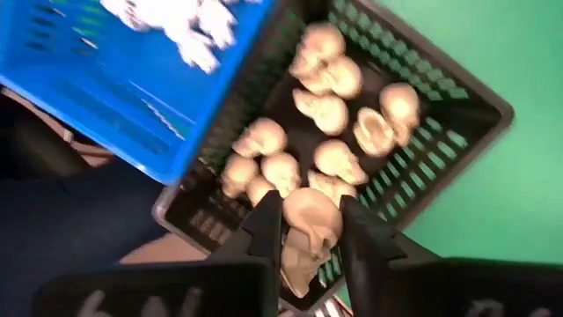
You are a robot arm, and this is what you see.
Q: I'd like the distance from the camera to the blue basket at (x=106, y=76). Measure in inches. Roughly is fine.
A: roughly 7 inches
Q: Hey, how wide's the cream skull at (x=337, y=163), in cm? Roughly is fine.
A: roughly 2 centimeters
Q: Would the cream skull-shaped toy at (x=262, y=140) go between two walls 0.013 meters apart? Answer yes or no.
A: no
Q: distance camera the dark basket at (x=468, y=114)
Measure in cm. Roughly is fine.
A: roughly 13 centimeters
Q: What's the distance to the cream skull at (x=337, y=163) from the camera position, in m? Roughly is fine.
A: roughly 0.17 meters
